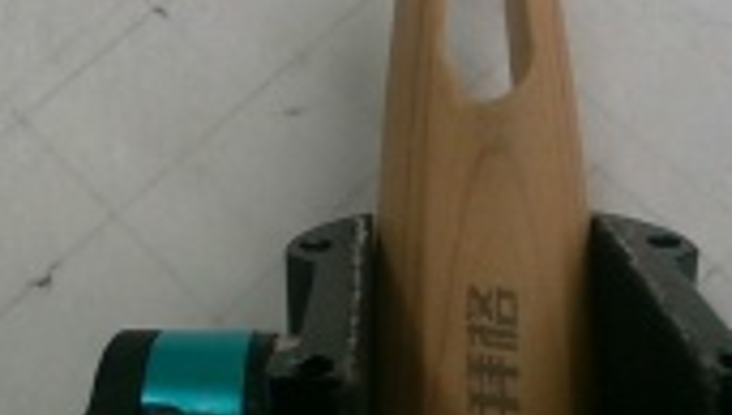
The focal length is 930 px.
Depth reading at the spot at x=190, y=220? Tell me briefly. 0.119 m, roughly.
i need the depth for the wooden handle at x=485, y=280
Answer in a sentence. I'd say 0.081 m.
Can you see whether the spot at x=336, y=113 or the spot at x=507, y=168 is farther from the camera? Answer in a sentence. That's the spot at x=336, y=113.
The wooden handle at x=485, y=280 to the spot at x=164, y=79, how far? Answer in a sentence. It's about 0.063 m.
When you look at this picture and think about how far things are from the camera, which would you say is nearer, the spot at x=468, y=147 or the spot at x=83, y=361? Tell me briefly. Looks like the spot at x=468, y=147.
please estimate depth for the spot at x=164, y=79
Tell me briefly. Maybe 0.126 m.
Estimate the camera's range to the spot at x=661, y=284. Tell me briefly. 0.076 m, roughly.
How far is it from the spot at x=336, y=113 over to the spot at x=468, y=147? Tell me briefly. Best guess: 0.041 m.
